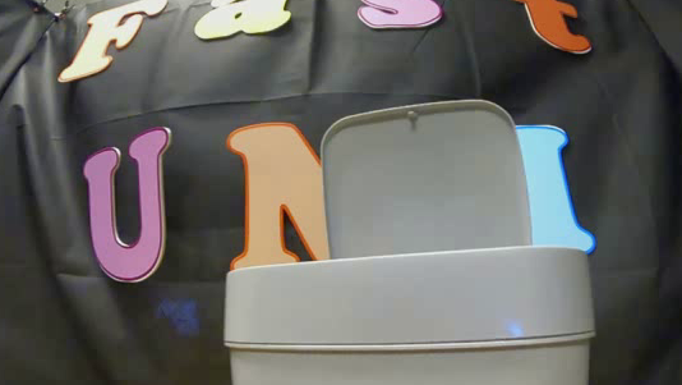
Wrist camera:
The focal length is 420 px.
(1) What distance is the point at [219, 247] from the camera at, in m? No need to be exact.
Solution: 0.68 m
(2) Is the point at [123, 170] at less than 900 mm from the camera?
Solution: yes
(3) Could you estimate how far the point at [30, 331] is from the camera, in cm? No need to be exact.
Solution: 65 cm
